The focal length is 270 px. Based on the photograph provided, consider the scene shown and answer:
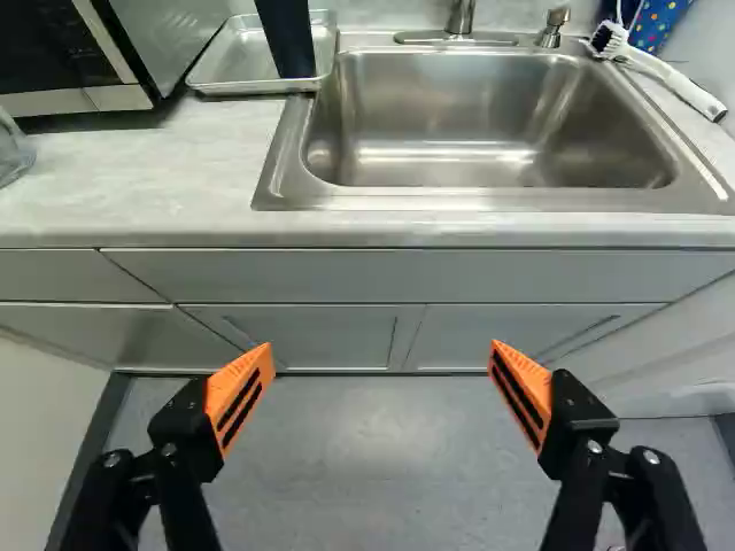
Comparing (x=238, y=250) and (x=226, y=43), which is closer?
(x=238, y=250)

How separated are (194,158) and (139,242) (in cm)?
13.7

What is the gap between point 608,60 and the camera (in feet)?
1.752

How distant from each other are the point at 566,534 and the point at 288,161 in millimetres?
422

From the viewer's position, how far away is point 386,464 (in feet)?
3.011

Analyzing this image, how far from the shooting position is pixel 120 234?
12.67 inches

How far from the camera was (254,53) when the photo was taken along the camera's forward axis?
55.9 cm

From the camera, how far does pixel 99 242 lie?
0.329 meters

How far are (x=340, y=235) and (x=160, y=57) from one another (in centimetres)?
38.7

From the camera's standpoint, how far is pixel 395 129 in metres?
0.669

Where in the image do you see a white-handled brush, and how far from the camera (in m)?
(660, 71), 0.489 m

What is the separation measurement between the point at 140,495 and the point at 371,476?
0.965m

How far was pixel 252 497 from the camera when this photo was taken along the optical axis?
33.74 inches

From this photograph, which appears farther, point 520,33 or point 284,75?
point 520,33

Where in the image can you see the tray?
(248,56)

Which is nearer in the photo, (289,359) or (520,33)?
(520,33)

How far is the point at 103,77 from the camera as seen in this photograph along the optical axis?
34.3cm

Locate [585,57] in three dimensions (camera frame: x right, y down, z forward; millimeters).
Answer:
(417, -465, 543)

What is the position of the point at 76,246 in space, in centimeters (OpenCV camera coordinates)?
(-37.8, -5.1, 33.4)

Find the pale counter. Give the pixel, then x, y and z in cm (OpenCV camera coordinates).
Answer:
(126, 183), at (-33.0, -13.6, 35.3)
